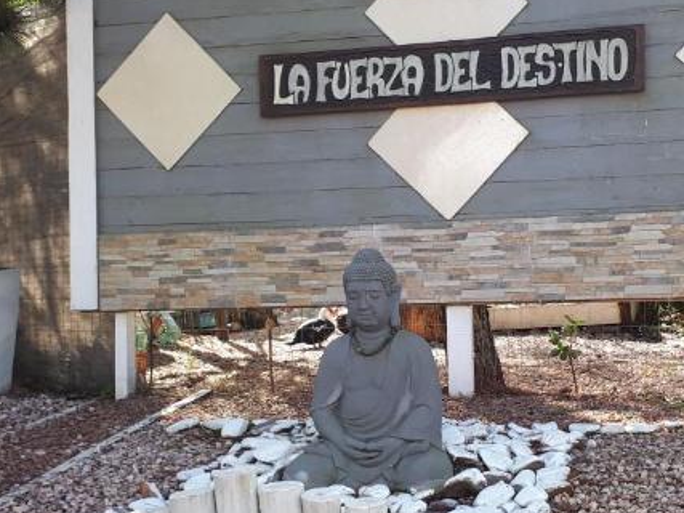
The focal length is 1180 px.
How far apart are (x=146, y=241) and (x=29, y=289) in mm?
1570

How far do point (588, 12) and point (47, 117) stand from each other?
3.96 m

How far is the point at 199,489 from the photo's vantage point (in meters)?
4.07

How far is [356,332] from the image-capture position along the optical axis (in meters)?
4.84

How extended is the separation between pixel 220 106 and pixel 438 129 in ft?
4.53

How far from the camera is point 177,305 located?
745cm

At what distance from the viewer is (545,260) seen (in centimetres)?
680

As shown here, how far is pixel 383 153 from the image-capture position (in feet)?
23.1

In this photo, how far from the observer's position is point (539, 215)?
6.81 meters

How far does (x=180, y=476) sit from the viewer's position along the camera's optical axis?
544 cm

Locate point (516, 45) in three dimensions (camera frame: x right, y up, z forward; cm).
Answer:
(101, 121, 680)

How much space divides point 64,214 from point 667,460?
476cm

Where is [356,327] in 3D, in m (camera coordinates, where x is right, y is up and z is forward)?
(0.06, -0.29, 4.83)

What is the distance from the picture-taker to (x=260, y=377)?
867cm

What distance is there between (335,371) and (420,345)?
0.37 metres

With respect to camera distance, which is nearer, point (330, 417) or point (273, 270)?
point (330, 417)

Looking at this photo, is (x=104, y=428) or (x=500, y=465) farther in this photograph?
(x=104, y=428)

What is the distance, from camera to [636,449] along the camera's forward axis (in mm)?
5629

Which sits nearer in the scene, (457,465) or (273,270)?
(457,465)

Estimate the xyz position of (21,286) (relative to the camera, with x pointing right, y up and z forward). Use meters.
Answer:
(-2.32, -0.22, 8.63)

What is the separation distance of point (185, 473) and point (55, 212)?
3525mm
